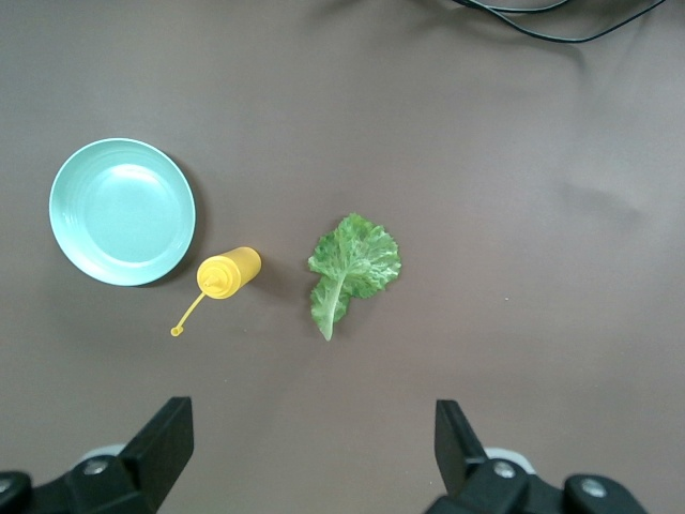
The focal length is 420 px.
- To protect a centred gripper from the yellow squeeze bottle seen at (226,271), on which side should a bumper pad go, left or right?
- Left
- If you nudge a selection box from the green lettuce leaf seen at (352,262) to the yellow squeeze bottle seen at (226,271) on this image using arrow keys, do you press right or left?
- Left
